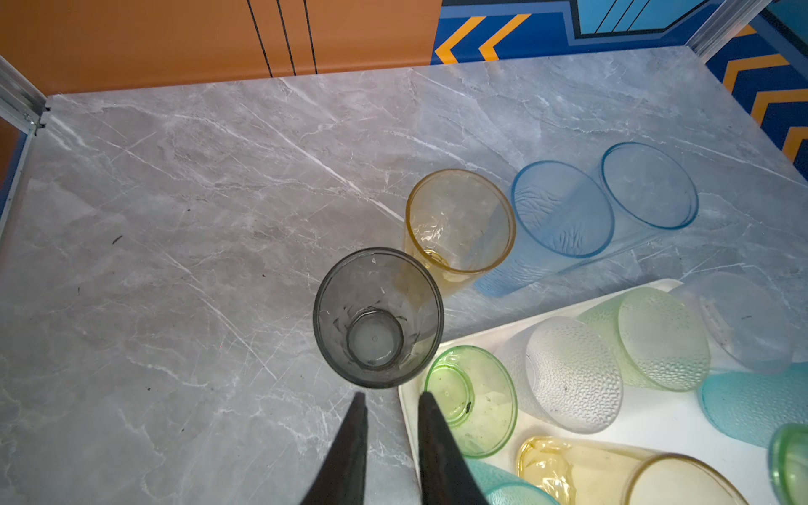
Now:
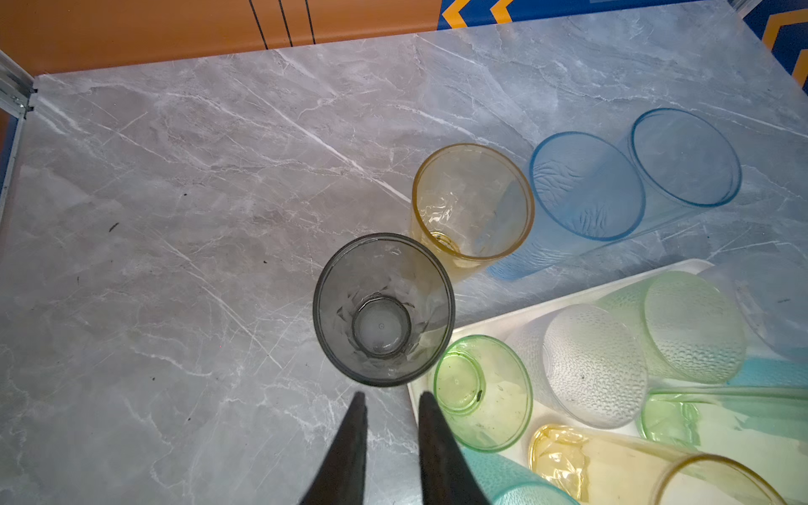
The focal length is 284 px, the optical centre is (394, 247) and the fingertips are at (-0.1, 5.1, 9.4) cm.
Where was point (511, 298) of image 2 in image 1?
[498, 314]
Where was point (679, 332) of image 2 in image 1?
[652, 345]
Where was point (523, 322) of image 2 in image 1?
[509, 336]
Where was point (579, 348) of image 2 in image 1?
[561, 361]
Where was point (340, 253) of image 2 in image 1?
[338, 265]
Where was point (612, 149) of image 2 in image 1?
[584, 176]
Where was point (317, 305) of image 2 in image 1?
[317, 313]
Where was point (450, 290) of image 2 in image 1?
[440, 299]
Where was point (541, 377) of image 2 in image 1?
[525, 386]
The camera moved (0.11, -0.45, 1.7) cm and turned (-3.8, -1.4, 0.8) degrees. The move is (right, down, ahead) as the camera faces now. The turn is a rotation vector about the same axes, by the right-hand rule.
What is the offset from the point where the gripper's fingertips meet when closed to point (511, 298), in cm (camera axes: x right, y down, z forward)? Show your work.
Same point in image 1: (498, 314)
Lens distortion: small
With the camera's turn undone = (498, 314) rotated by (3.8, 1.4, -0.8) degrees = (505, 293)
Disparity in x = 505 − 511 = -6 px, too small to triangulate
Estimated depth ≈ 31.5 cm
Right of the camera ≈ 13.0 cm
Down from the camera ≈ 5.3 cm
Offset = (right, down, depth) − fingertips = (13.0, 5.3, 31.5) − (-0.1, 5.1, 9.4) = (13.1, 0.2, 22.1) cm
Between the fingers? no
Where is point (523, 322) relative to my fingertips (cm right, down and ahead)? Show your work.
Same point in image 1: (509, 336)
Lens distortion: small
With the camera's turn undone = (509, 336) rotated by (3.8, 1.4, -0.8) degrees = (516, 315)
Disparity in x = 516 − 523 = -7 px, too small to triangulate
Estimated depth ≈ 30.2 cm
Right of the camera ≈ 13.8 cm
Down from the camera ≈ 7.6 cm
Offset = (right, down, depth) − fingertips = (13.8, 7.6, 30.2) − (-0.1, 5.1, 9.4) = (13.9, 2.5, 20.8) cm
Between the fingers? no
